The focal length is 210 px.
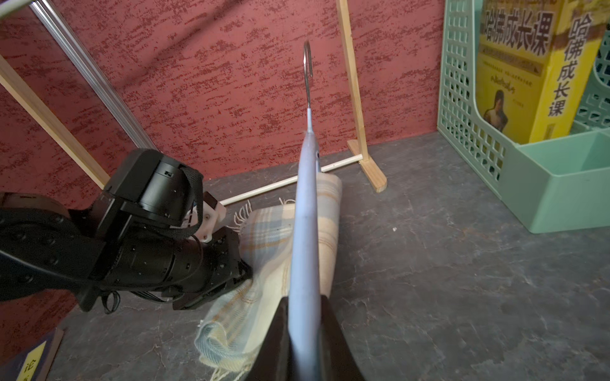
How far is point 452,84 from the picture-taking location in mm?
430

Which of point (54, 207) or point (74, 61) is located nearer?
point (54, 207)

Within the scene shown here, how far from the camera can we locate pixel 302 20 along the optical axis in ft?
1.52

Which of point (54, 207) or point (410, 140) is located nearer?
point (54, 207)

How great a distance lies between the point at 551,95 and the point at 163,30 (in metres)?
0.73

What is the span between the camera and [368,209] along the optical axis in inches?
15.86

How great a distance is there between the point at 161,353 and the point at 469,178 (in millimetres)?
565

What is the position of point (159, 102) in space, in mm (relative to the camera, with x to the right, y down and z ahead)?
(-420, -234, 633)

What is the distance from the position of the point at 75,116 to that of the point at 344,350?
0.81 m

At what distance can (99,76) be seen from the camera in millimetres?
601

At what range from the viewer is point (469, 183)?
14.66 inches

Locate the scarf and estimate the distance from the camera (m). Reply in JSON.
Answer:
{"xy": [264, 250], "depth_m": 0.369}

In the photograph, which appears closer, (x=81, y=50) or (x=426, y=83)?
(x=426, y=83)

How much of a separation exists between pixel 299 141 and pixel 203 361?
507mm

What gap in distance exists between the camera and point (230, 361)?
255 millimetres

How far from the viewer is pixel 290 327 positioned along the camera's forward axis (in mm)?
72

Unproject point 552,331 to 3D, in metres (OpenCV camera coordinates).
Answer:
(0.243, 0.131, 0.206)

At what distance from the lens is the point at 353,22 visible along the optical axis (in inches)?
17.82
